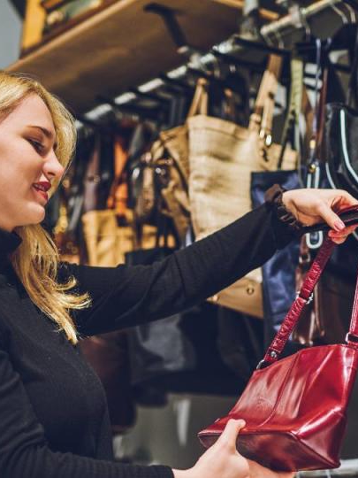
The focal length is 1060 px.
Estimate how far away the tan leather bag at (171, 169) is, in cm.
249.4
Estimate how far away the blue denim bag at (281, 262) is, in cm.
222.7
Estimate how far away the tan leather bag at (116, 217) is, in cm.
278.7
